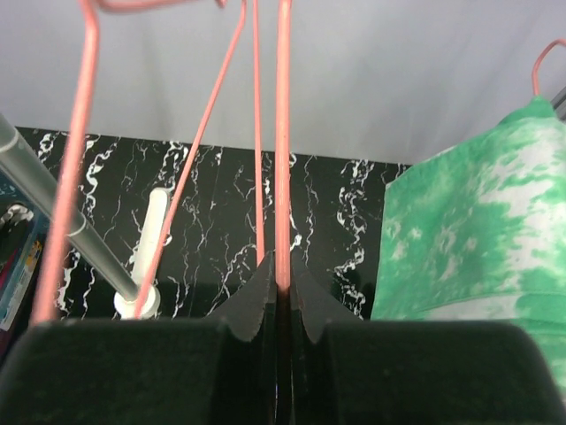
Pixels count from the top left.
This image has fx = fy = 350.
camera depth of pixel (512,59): 0.48 m
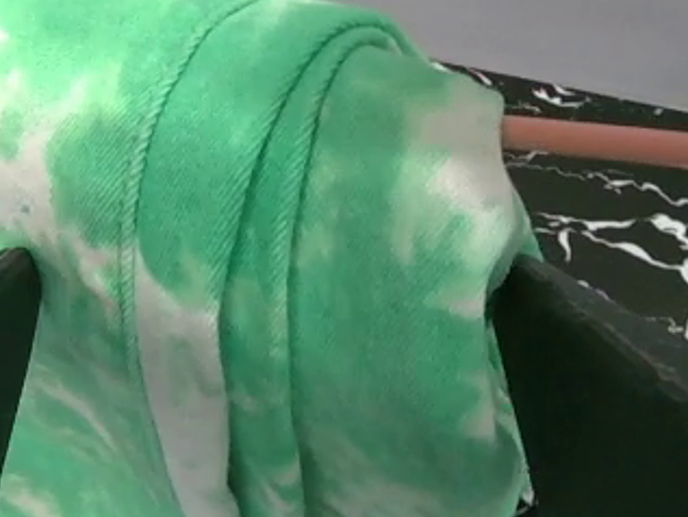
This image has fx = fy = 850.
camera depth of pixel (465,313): 0.12 m
